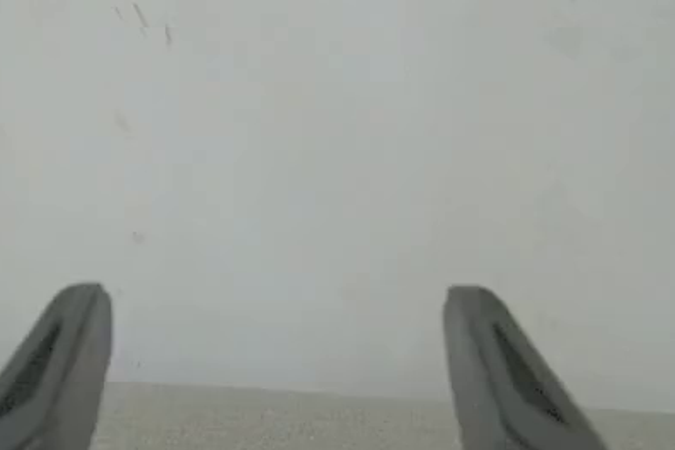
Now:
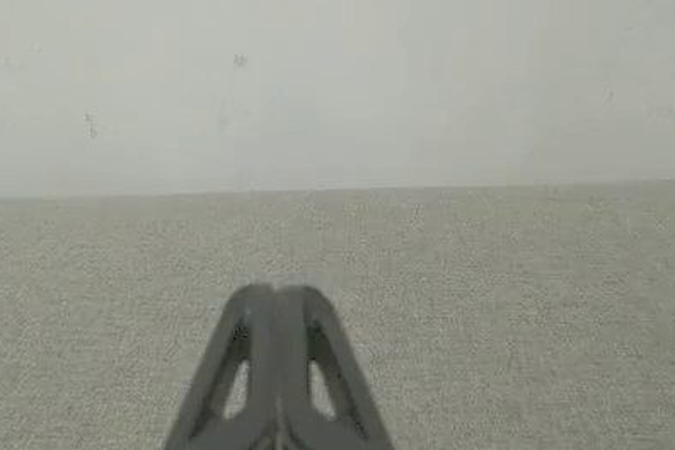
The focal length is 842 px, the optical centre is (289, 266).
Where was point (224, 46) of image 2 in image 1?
[123, 221]
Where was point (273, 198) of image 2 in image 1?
[146, 404]
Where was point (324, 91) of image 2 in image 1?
[221, 273]
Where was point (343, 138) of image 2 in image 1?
[237, 319]
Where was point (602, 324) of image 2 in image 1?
out of view
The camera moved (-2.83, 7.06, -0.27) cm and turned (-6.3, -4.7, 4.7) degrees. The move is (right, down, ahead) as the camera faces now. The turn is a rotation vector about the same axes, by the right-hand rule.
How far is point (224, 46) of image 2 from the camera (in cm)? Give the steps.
Same point in image 1: (123, 221)
Lens distortion: small
With the camera's turn undone = (123, 221) rotated by (6.3, 4.7, -4.7) degrees = (185, 139)
Disparity in y = 139 - 46 = 93 px
Pixels from centre = 139 - 266 = -127 px
Depth = (focal length * move down - pixels from centre * move ahead) / disparity = (842 * 7.06 - (-127) * (-0.27)) / 93 = (5944.52 - 34.29) / 93 = 5910.23 / 93 = 63.6 cm
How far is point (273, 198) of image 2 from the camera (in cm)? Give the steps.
Same point in image 1: (146, 404)
Lens distortion: small
With the camera's turn undone = (146, 404) rotated by (6.3, 4.7, -4.7) degrees = (225, 318)
Disparity in y = 318 - 198 = 120 px
Pixels from centre = 318 - 266 = 52 px
Depth = (focal length * move down - pixels from centre * move ahead) / disparity = (842 * 7.06 - 52 * (-0.27)) / 120 = (5944.52 - (-14.04)) / 120 = 5958.56 / 120 = 49.7 cm
